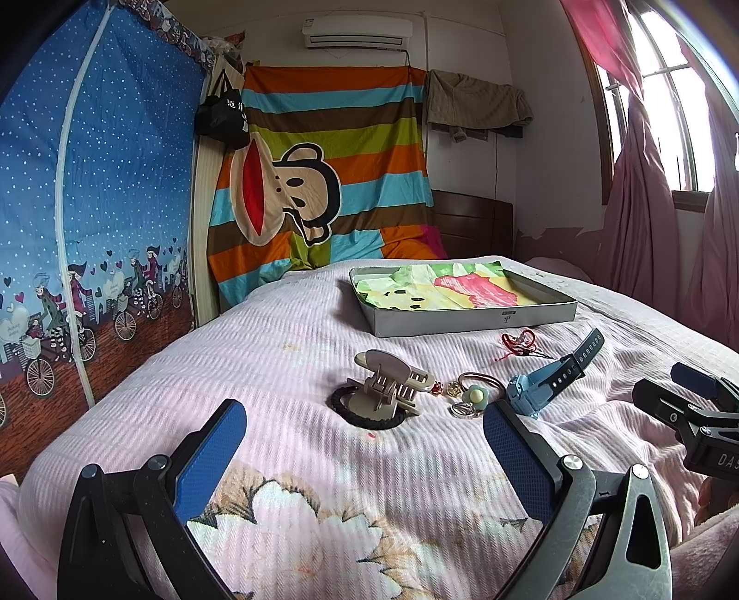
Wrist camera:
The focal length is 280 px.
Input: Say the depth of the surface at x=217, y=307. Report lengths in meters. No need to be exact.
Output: Maybe 1.46 m.
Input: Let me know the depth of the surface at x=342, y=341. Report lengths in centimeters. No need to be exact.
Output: Close to 28 cm.
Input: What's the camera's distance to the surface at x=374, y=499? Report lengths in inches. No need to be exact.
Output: 5 in, roughly.
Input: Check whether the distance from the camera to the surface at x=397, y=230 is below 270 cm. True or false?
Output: True.
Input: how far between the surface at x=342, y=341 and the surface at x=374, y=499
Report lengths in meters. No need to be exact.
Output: Approximately 0.17 m.
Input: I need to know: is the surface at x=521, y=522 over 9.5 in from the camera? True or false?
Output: False.
